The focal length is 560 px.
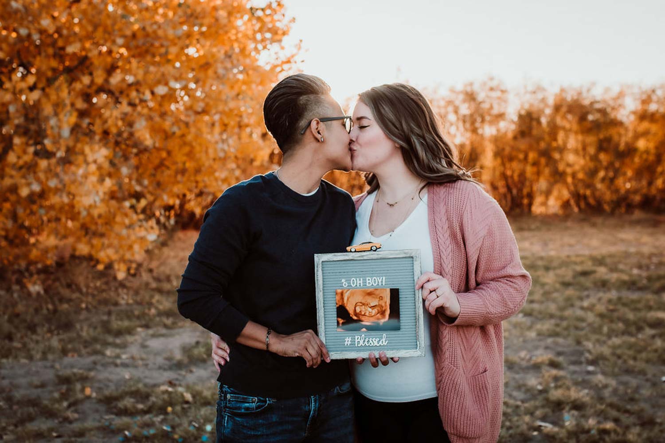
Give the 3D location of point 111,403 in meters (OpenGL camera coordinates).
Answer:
(-1.99, -1.65, -5.06)

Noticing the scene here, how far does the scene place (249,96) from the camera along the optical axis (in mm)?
6648

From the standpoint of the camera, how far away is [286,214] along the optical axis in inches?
89.9

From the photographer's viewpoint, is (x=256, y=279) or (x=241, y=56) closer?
(x=256, y=279)

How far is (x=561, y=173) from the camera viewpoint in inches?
669

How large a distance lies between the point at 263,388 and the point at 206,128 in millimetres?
4851

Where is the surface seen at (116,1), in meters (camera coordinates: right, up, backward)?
(-2.34, 2.39, -6.07)

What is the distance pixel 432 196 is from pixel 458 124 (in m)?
15.0

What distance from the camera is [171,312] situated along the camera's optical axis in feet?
25.9

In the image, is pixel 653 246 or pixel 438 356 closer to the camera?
pixel 438 356

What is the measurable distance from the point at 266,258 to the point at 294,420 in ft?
2.20

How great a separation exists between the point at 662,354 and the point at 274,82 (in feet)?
17.5

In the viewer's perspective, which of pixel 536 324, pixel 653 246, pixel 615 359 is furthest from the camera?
pixel 653 246

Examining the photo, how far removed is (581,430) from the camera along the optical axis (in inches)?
175

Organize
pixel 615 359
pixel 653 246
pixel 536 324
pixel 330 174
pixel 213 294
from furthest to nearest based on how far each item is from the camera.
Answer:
1. pixel 330 174
2. pixel 653 246
3. pixel 536 324
4. pixel 615 359
5. pixel 213 294

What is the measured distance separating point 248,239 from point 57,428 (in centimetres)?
347

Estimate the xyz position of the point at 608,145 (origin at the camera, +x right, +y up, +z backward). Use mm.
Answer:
(7993, 2189, -16219)

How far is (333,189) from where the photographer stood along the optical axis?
2.61 metres

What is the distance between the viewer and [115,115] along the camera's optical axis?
243 inches

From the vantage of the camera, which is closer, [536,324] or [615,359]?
[615,359]

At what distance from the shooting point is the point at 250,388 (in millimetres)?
2264

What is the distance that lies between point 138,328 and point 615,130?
14.5 metres

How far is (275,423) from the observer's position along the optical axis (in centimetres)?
226
